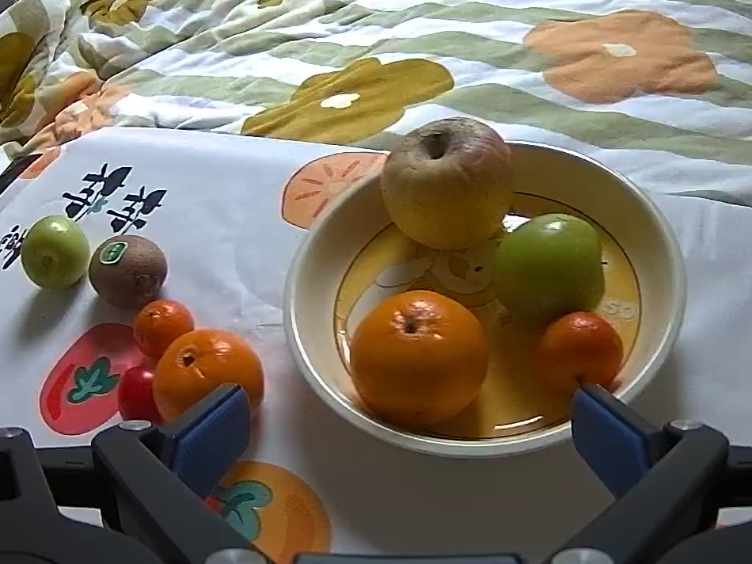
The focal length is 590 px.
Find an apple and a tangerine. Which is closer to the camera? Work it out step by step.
Apple: pixel (448, 175), depth ≈ 28.9 cm
Tangerine: pixel (418, 354), depth ≈ 23.6 cm
Compare the depths: 23.6 < 28.9
Closer to the camera: tangerine
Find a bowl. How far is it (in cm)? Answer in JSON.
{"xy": [334, 283], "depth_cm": 32.5}
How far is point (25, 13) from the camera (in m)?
0.94
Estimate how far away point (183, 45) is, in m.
1.10
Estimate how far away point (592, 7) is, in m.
0.89
